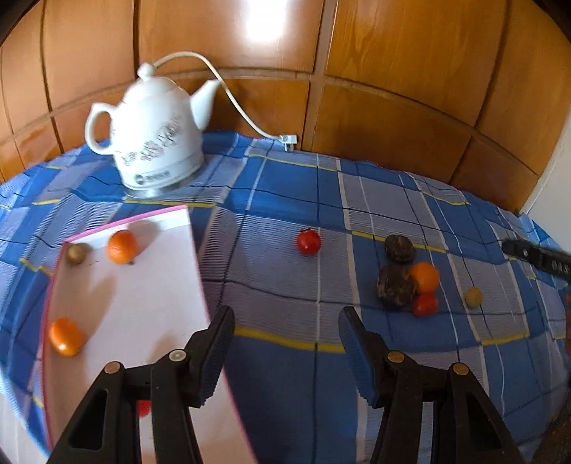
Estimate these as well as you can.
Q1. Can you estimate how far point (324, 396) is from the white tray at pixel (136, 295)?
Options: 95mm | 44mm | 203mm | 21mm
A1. 203mm

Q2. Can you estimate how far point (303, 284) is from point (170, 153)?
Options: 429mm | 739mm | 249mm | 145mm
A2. 249mm

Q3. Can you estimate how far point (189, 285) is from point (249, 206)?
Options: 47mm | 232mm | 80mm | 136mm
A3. 136mm

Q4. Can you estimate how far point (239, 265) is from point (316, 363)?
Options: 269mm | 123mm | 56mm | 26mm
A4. 123mm

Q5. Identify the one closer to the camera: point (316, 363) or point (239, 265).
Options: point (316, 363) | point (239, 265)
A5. point (316, 363)

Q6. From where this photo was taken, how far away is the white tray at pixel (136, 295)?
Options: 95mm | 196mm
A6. 196mm

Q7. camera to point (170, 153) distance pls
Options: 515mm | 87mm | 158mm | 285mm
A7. 285mm

